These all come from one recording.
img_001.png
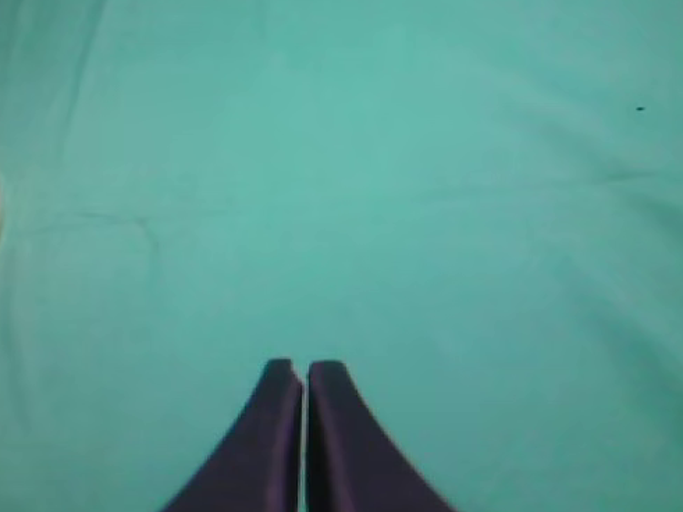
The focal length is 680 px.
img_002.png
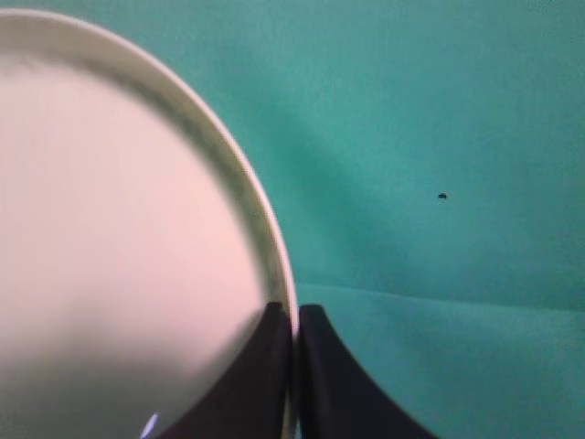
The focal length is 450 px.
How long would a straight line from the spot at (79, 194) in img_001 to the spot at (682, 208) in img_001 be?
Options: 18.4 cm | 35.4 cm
35.4 cm
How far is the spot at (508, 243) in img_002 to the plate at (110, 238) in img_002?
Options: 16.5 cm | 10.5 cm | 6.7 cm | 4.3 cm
16.5 cm
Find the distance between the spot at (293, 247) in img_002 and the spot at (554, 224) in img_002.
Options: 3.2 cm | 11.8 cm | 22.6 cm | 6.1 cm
11.8 cm
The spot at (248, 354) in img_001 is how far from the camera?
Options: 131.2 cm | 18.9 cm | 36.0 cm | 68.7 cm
36.0 cm
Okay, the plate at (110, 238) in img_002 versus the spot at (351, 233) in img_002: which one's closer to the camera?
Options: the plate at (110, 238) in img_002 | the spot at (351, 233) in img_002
the plate at (110, 238) in img_002
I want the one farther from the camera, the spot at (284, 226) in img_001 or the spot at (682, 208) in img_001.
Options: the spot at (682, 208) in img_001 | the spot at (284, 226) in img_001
the spot at (284, 226) in img_001
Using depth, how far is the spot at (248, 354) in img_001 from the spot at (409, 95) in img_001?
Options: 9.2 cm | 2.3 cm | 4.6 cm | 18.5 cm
18.5 cm
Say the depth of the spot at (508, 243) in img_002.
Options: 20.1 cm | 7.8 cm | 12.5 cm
20.1 cm
